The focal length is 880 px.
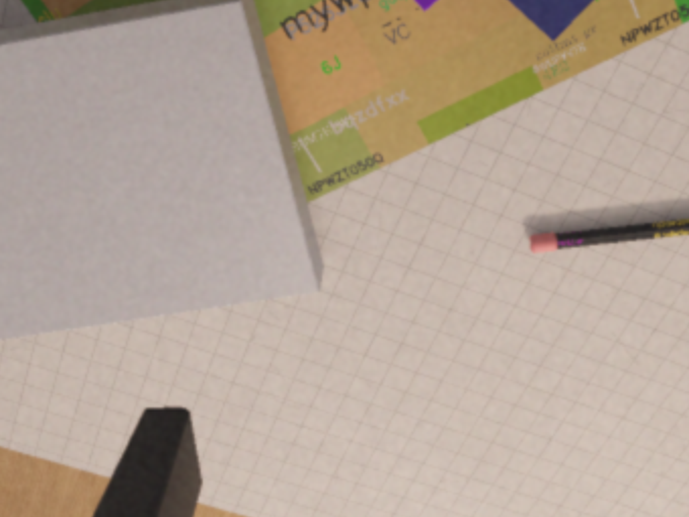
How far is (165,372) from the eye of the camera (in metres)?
0.48

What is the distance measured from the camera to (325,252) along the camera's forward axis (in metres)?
0.44

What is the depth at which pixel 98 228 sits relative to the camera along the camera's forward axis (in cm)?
40.8

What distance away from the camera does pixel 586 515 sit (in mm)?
523

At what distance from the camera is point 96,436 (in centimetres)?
50.9

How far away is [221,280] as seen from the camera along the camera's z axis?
419 millimetres

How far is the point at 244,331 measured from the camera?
466mm
